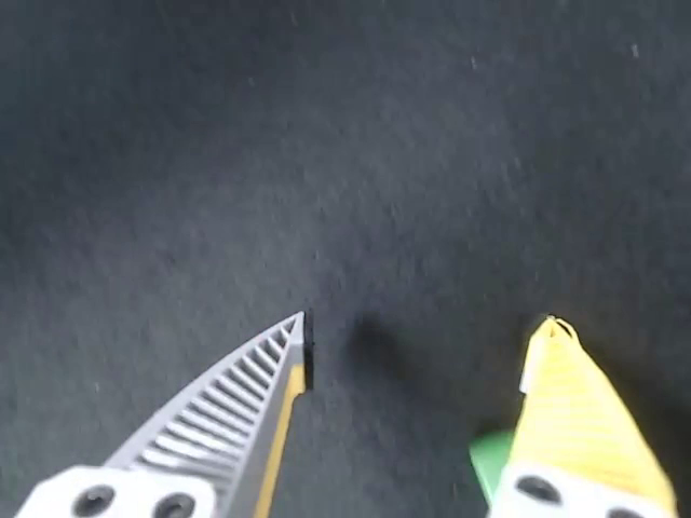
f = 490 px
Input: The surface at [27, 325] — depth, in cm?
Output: 15.9
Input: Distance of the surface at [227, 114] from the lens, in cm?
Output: 14.1
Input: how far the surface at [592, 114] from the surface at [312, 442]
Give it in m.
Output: 0.109
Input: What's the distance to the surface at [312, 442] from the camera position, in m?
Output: 0.134
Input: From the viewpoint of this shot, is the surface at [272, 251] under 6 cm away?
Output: no
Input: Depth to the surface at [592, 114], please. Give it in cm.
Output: 11.6
